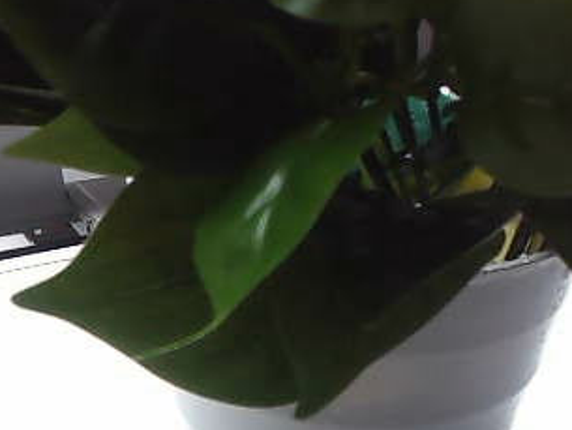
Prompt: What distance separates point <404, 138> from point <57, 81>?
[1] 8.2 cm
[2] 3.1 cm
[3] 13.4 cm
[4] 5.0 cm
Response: [1] 8.2 cm

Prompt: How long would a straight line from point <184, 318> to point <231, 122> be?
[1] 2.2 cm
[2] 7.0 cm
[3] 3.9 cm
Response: [3] 3.9 cm

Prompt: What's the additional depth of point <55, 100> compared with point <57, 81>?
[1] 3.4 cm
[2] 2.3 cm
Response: [1] 3.4 cm

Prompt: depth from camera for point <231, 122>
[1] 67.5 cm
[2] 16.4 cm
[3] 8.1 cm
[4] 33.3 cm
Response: [2] 16.4 cm

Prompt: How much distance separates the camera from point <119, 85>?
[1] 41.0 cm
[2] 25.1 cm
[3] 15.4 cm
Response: [3] 15.4 cm

